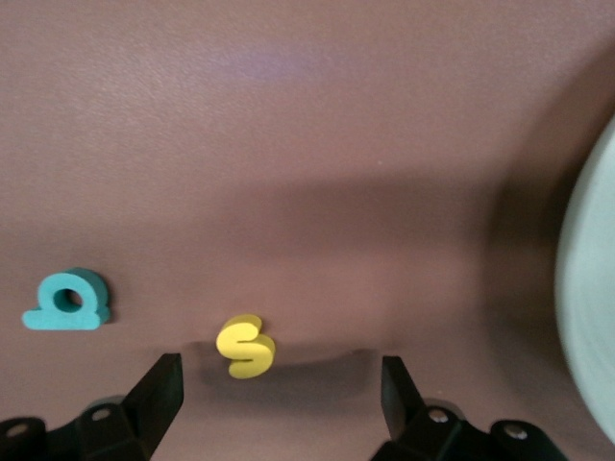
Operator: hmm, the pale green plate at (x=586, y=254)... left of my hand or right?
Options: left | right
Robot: right
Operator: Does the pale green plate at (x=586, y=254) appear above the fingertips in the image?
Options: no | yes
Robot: yes
